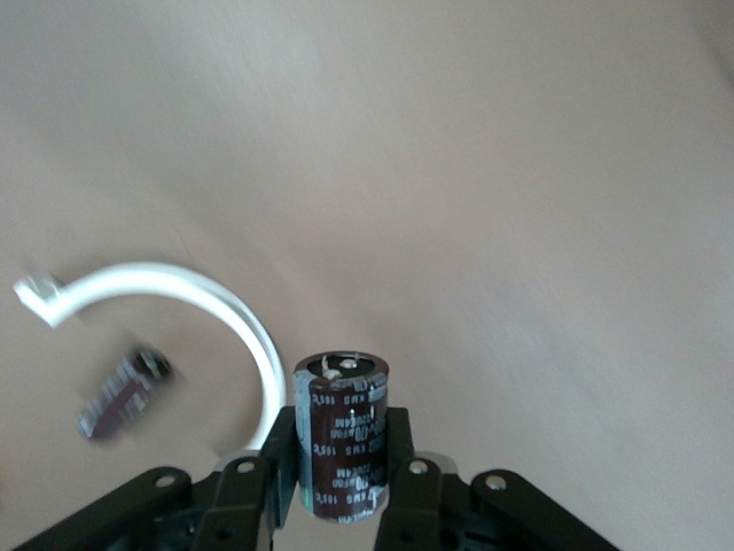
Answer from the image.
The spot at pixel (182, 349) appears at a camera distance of 11.7 inches.
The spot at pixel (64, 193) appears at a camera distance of 10.6 inches.
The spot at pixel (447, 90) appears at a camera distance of 10.4 inches.
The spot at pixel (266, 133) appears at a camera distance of 10.5 inches.
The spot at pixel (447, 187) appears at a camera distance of 10.9 inches.
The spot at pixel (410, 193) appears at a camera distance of 10.9 inches.
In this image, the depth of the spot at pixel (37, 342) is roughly 11.5 inches.
